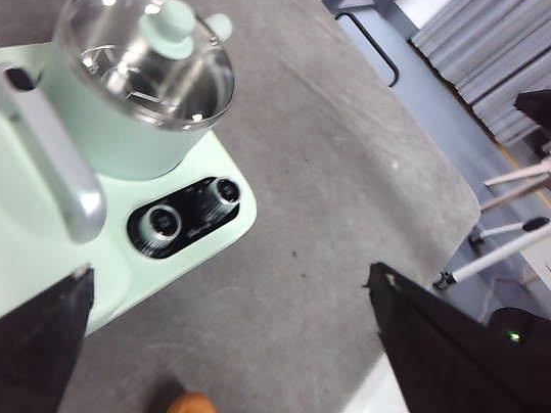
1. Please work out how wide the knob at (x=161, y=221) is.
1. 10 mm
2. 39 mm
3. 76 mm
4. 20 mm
2
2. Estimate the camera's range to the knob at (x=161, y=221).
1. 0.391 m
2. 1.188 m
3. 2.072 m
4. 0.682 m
1
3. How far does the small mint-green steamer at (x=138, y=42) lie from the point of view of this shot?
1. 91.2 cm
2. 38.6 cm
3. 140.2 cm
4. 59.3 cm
2
